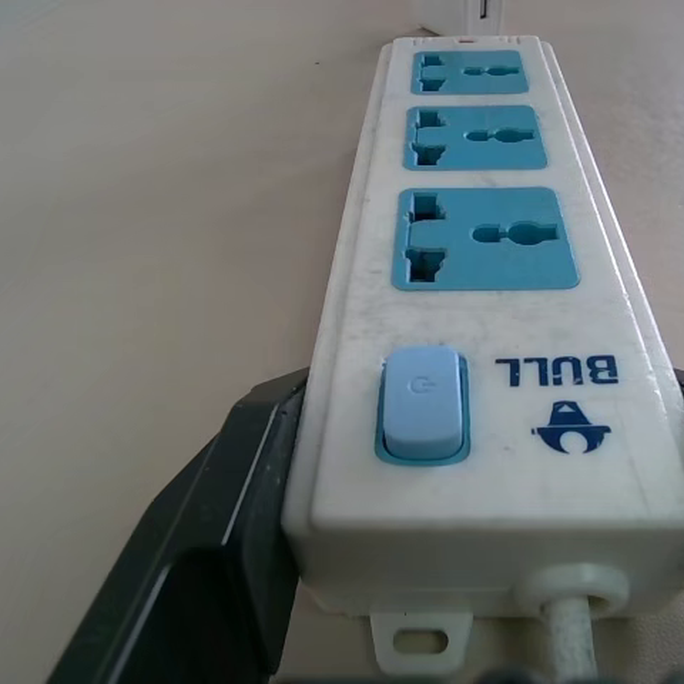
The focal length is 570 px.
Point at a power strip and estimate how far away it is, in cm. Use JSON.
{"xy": [499, 459], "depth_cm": 7.4}
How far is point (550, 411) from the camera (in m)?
0.078
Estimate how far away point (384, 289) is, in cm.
9.8
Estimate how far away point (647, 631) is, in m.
0.089
